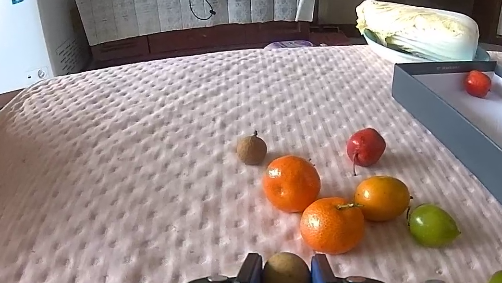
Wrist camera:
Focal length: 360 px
If the smooth yellow-orange oval fruit @ (382, 198) were pulled directly toward the small round brown fruit @ (286, 278), would it move to the left or right in the image?
A) right
B) left
B
Seen from the camera, which direction should I sweep my arm to get from the small round brown fruit @ (286, 278) over to the smooth yellow-orange oval fruit @ (382, 198): left or right?
A) right
B) left
A
If the photo is cropped starting at the upper edge, would the smooth yellow-orange oval fruit @ (382, 198) be removed before the small round brown fruit @ (286, 278)?
A) yes
B) no
A
Suppose a cable pulls the small round brown fruit @ (286, 278) and the smooth yellow-orange oval fruit @ (382, 198) toward the lens at the same speed. Does the smooth yellow-orange oval fruit @ (382, 198) arrive first?
A) no
B) yes
A
